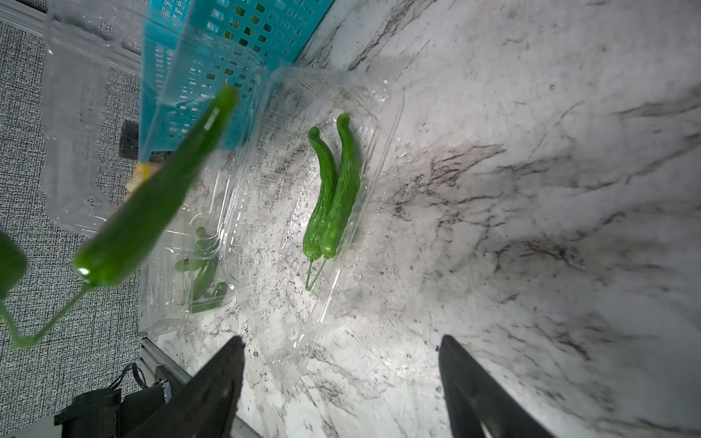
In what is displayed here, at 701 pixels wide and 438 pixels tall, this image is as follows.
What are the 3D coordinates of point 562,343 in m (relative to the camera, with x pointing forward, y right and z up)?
(0.107, 0.097, -0.053)

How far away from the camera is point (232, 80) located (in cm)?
24.9

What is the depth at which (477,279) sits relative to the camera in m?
0.131

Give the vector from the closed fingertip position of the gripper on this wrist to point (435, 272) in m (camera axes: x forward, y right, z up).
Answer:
(0.051, 0.056, 0.017)

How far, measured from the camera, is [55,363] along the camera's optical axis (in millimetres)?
544

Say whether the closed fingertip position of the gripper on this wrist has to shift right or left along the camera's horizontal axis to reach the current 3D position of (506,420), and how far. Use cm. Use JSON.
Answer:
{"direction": "right", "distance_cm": 4.1}

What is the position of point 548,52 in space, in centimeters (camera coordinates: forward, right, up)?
(12.0, 10.2, 7.3)

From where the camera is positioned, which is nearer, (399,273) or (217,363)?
(217,363)

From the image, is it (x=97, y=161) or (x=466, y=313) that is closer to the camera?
(x=466, y=313)

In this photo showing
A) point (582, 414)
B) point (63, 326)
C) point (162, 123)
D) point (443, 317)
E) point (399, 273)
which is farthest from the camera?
point (63, 326)

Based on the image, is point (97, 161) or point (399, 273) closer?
point (399, 273)

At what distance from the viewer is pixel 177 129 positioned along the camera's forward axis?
0.853 feet

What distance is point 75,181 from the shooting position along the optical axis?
2.036ft

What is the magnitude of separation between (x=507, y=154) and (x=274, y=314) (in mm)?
240

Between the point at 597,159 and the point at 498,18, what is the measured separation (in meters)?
0.088

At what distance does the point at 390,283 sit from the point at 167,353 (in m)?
0.549

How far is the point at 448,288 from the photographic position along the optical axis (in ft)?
0.461

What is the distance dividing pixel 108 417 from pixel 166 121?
1.424 feet

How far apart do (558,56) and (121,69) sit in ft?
3.290

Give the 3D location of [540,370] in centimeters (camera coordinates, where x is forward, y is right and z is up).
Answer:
(11.1, 9.0, -6.7)

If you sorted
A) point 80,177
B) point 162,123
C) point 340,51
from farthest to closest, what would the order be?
point 80,177
point 162,123
point 340,51

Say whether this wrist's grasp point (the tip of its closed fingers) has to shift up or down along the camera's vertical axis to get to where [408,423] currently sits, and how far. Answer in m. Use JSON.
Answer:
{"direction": "down", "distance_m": 0.069}

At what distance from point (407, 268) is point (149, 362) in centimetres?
70.8

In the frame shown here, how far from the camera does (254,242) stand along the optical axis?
30.2 cm

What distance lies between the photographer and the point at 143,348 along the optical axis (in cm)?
63.0

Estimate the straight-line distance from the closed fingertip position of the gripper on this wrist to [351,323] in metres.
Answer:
0.095

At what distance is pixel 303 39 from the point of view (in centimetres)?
25.3
